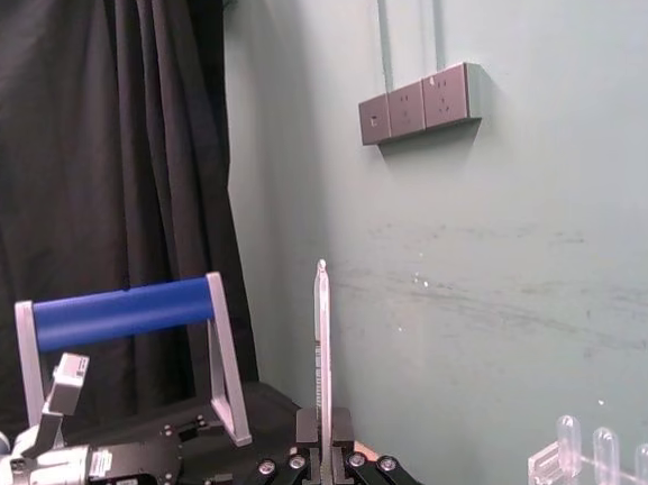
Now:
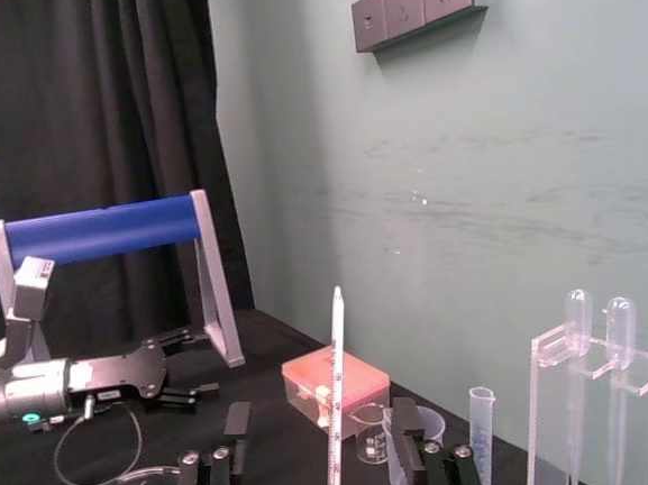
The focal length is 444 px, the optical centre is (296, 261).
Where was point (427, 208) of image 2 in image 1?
[428, 290]
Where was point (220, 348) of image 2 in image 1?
[228, 425]
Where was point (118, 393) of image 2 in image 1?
[135, 482]
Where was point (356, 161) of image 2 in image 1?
[360, 240]
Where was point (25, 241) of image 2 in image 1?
[50, 322]
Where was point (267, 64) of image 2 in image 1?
[278, 145]
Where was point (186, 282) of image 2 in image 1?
[193, 351]
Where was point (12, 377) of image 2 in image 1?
[37, 465]
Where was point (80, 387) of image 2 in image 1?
[100, 476]
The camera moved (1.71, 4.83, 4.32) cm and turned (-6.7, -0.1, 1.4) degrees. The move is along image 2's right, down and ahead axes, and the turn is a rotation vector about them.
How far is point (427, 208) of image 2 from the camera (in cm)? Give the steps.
Same point in image 1: (428, 290)
Lens distortion: small
With the camera's turn undone = (428, 290) rotated by (6.7, 0.1, -1.4) degrees = (429, 235)
Disparity in y = 235 - 208 = 27 px
Pixels from centre = 235 - 261 = -26 px
Depth = (focal length · move down - pixels from centre · move ahead) / disparity = (444 · 4.83 - (-26) · 4.32) / 27 = (2144.52 - (-112.32)) / 27 = 2256.84 / 27 = 83.6 cm
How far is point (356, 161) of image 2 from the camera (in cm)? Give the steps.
Same point in image 1: (360, 240)
Lens distortion: small
With the camera's turn undone = (360, 240) rotated by (6.7, 0.1, -1.4) degrees = (360, 186)
Disparity in y = 186 - 161 = 25 px
Pixels from centre = 186 - 261 = -75 px
Depth = (focal length · move down - pixels from centre · move ahead) / disparity = (444 · 4.83 - (-75) · 4.32) / 25 = (2144.52 - (-324)) / 25 = 2468.52 / 25 = 98.7 cm
